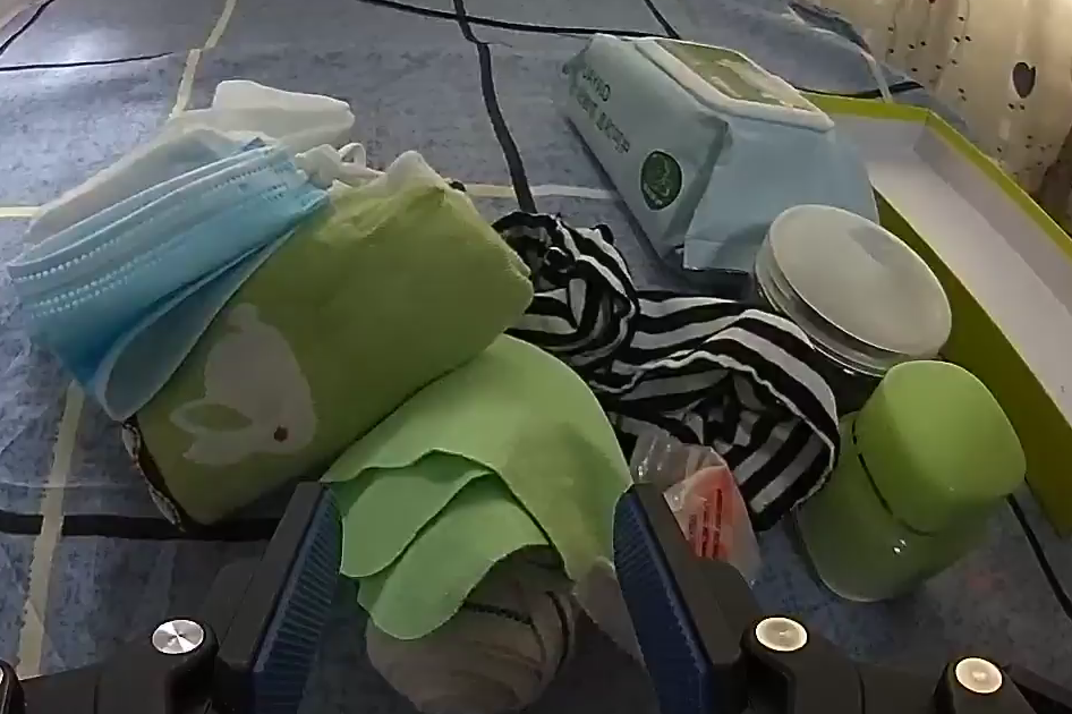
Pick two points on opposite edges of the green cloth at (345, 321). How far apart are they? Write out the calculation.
Physical size ≈ 10.4 cm
Endpoints: (160, 474), (477, 213)
Size in pixels = √((477 - 160)² + (474 - 213)²) = 411 px
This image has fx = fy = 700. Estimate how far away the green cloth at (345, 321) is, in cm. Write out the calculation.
Depth = focal length · physical size / size in pixels = 700 · 10.4 / 411 = 17.7 cm
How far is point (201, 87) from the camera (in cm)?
34.9
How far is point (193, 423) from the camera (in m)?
0.16
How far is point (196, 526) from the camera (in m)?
0.18
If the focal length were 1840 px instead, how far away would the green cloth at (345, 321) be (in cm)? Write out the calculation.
Depth = focal length · physical size / size in pixels = 1840 · 10.4 / 411 = 46.6 cm
